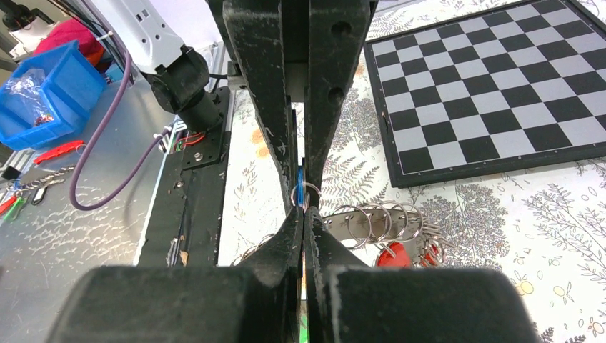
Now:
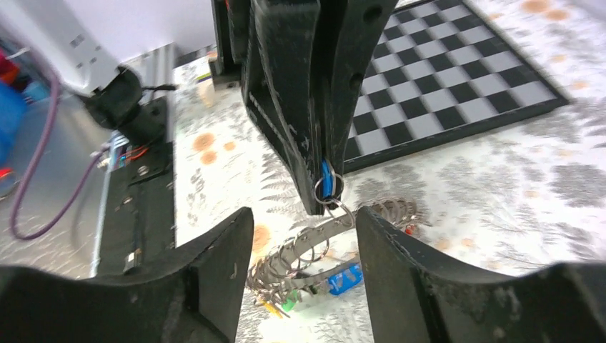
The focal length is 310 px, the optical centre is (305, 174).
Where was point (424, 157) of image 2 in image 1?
[508, 180]
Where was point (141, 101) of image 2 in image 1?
[205, 89]
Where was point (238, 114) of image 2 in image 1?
[298, 111]
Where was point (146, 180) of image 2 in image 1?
[200, 167]
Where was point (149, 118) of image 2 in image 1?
[210, 106]
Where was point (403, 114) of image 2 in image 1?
[485, 128]
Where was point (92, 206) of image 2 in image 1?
[147, 186]
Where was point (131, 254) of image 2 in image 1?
[175, 239]
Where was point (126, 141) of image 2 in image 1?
[185, 126]
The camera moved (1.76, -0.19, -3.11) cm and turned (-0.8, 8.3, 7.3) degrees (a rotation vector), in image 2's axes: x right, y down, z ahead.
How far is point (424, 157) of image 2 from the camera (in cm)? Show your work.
Same point in image 1: (508, 180)
Lens distortion: small
Without the rotation = (508, 180) rotated by (0.8, -8.3, -7.3) degrees = (448, 154)
Shift in x = 448 - 424 = 24 px
Pixels from centre = 448 - 305 = 143 px
Depth = (focal length × move right - pixels from centre × move ahead) / shift = (310 × 1.76 - 143 × (-3.11)) / 24 = (545.6 - (-444.73)) / 24 = 990.33 / 24 = 41.3 cm
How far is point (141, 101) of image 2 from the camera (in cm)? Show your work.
Same point in image 1: (205, 89)
Lens distortion: small
Without the rotation = (205, 89) rotated by (0.8, -8.3, -7.3) degrees = (141, 96)
Shift in y = 96 - 101 = -5 px, too small to triangulate
Depth ≈ 63.0 cm
